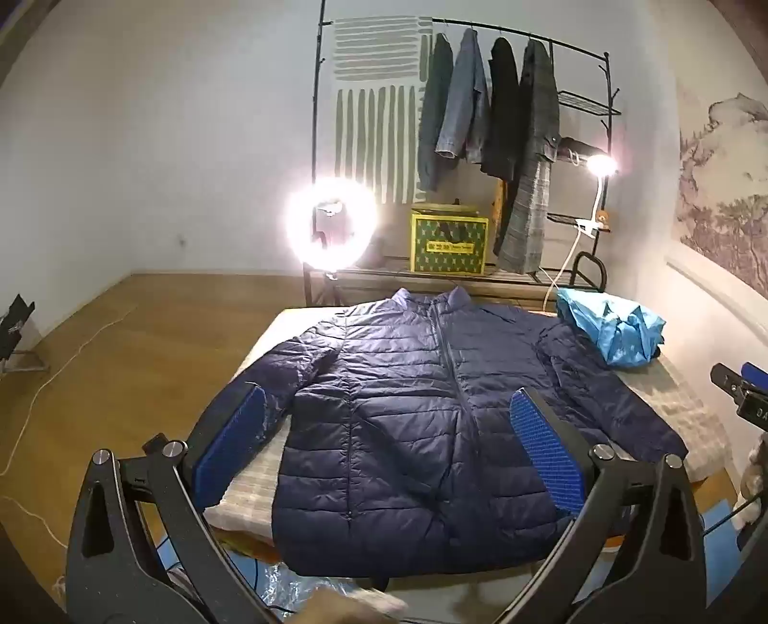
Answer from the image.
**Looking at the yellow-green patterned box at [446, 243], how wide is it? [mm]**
326 millimeters

